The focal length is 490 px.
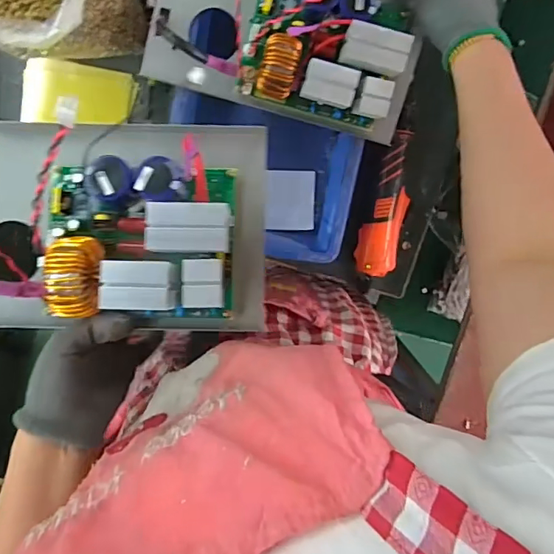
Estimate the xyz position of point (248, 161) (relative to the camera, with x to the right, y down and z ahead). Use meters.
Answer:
(-0.024, -0.098, 0.402)

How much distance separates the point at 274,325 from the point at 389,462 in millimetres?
296

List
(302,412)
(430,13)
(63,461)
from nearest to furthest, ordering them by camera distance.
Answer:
(302,412), (63,461), (430,13)

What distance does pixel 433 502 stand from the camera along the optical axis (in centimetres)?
18.6

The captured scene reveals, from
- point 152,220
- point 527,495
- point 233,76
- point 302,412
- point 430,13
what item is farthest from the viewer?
point 233,76

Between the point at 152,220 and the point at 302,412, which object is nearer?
the point at 302,412

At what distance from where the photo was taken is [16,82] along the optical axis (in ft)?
1.834

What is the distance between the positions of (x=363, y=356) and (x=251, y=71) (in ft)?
1.006

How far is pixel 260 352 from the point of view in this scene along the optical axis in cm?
30.9

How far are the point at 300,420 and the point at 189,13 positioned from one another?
42.5 cm

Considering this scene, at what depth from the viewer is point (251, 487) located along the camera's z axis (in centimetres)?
22.7

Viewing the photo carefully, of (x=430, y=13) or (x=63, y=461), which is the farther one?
(x=430, y=13)

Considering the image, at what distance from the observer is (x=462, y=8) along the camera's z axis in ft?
1.365

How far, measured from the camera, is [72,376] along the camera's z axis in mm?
361

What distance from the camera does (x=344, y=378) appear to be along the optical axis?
0.261 meters

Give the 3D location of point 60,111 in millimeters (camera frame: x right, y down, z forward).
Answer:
(-140, -108, 301)

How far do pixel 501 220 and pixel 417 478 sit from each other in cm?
25.3

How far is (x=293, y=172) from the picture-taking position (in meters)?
0.601

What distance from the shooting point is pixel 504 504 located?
184mm

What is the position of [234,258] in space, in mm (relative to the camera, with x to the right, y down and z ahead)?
(-36, -17, 405)

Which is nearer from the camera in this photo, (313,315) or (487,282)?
(487,282)

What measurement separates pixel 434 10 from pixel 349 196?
0.658 feet

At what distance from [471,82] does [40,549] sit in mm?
442
